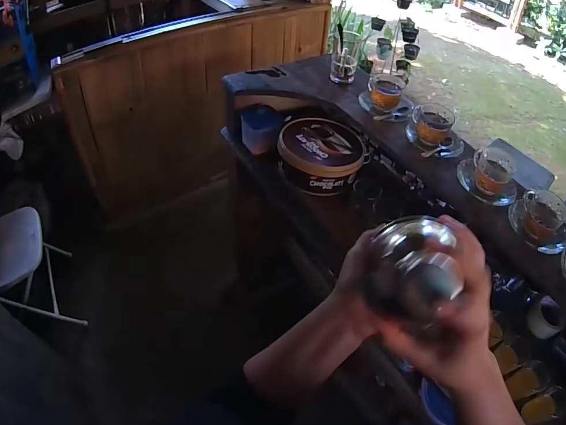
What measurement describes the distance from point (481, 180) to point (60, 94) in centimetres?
143.2

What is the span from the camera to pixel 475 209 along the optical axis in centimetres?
61.7

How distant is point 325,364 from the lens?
348 millimetres

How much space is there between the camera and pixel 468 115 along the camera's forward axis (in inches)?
138.74

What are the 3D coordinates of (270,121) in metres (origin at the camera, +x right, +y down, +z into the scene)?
(-0.033, -0.218, 0.838)

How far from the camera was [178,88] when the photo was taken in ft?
4.655

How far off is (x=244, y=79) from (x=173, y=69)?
642 mm

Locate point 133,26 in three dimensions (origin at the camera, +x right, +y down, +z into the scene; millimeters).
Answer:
(-1160, -1348, 2244)

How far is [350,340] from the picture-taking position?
341 mm

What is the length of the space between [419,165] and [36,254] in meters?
1.351

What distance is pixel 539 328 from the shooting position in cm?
55.7

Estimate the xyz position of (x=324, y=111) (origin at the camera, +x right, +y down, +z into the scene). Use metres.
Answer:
(0.122, -0.305, 1.042)

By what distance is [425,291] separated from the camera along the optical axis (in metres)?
0.198

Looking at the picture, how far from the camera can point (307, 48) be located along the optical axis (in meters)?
1.682

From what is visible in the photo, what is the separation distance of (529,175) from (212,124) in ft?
4.639

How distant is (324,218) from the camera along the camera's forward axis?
81.0cm
